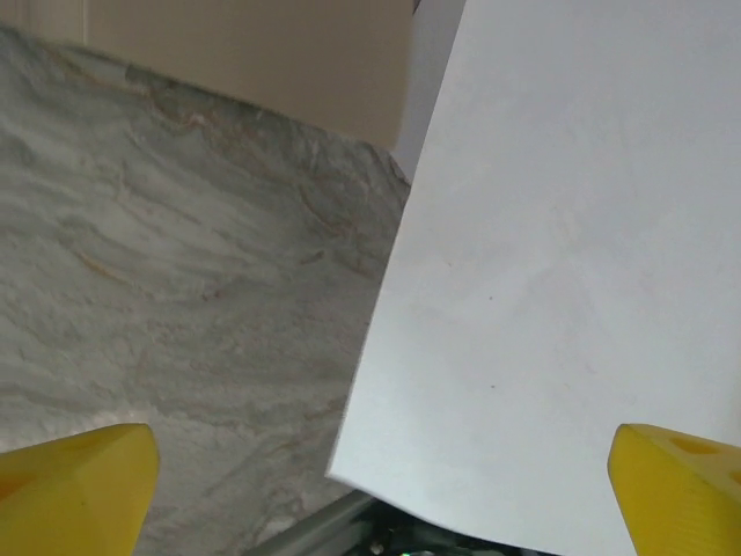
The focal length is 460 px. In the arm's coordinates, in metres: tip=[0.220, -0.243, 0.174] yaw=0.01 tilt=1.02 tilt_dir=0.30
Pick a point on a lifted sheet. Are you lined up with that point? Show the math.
Lifted sheet: at (567, 266)
Spot straight below the gripper: (44, 324)
Offset right in the picture: about 0.132 m
Offset up in the picture: about 0.019 m
Picture right, in the arm's axes = (cos(yaw), sin(yaw)) = (cos(0.01), sin(0.01)) = (1.000, 0.010)
Picture up, in the arm's axes = (-sin(yaw), cos(yaw)) = (-0.010, 1.000)
Move = offset right * picture right + offset up * picture up = 0.132 * (1.000, 0.010) + 0.019 * (-0.010, 1.000) = (0.132, 0.020) m
Target = tip + move = (0.220, -0.243) + (0.132, 0.020) = (0.352, -0.223) m
Distance to move = sqrt(0.132^2 + 0.020^2) = 0.134 m
Lined up (within 0.02 m)? 0.134 >= 0.02, so no
